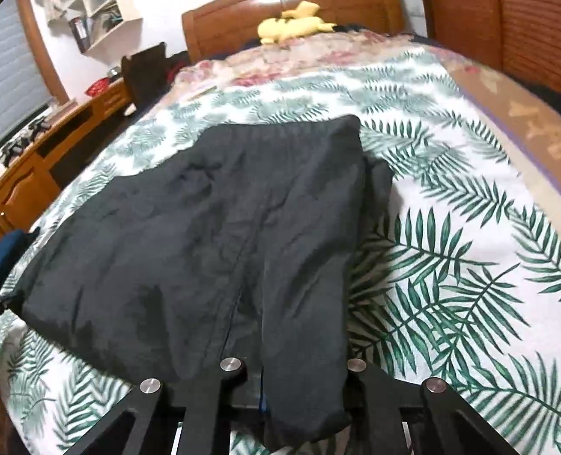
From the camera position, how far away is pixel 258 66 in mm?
1113

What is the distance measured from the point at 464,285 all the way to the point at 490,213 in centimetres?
9.0

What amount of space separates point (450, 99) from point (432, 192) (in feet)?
0.900

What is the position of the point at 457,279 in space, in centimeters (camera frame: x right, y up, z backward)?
(13.0, -3.6, -16.0)

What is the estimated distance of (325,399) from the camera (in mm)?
70

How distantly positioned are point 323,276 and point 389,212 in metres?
0.136

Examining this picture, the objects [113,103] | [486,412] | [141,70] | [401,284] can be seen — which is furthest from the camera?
[113,103]

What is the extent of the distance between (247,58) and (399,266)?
56.25 inches

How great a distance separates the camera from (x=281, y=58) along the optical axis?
3.683ft

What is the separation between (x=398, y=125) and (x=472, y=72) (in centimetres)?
29.3

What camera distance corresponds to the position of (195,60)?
4.999 ft

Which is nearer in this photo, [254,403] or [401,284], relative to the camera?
[254,403]

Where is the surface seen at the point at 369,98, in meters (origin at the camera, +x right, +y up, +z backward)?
(0.165, 0.248, -0.435)

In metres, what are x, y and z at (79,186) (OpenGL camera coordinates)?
(-0.603, 0.134, -0.614)

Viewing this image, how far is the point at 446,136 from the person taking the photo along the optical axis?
0.290 metres

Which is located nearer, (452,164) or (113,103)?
(452,164)

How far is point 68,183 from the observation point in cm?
114.0

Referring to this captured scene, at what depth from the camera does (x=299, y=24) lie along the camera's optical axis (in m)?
1.174

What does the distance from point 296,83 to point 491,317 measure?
0.689 metres

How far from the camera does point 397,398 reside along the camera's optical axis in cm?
5.8

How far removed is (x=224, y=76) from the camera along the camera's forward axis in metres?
1.102

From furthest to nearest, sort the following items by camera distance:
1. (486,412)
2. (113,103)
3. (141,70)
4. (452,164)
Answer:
(113,103), (141,70), (452,164), (486,412)
